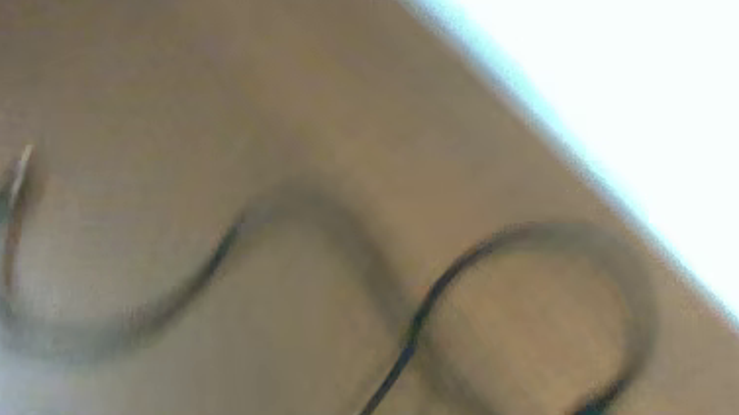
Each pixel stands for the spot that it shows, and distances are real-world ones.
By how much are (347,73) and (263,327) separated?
0.640 ft

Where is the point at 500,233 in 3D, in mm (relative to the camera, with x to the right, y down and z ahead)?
(87, 17, 411)

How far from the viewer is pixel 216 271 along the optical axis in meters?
0.414

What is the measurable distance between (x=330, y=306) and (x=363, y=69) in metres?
0.181

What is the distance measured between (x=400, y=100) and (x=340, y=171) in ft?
0.230

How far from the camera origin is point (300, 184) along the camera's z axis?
43.7cm

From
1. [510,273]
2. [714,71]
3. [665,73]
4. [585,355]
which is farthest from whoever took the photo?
[510,273]

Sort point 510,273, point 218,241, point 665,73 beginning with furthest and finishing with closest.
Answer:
point 218,241 > point 510,273 > point 665,73

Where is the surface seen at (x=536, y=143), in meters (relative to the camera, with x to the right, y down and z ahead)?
(0.117, -0.045, 0.439)

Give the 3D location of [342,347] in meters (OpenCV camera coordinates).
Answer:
(-0.015, 0.085, 0.385)

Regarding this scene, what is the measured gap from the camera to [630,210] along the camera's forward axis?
0.410 m

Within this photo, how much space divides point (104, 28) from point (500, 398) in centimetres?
39.1

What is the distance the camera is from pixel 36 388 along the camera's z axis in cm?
38.9

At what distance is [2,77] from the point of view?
49.4cm

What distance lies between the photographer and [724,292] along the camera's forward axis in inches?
14.93

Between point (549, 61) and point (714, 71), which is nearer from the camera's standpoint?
point (714, 71)

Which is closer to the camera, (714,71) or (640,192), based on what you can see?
(714,71)

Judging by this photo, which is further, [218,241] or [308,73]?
[308,73]

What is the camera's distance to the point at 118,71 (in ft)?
1.607

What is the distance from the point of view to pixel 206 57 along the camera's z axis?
49.0 cm

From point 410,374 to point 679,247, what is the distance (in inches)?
7.69

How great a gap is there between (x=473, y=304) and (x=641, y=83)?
0.166 meters

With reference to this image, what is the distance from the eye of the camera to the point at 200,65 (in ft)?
1.598
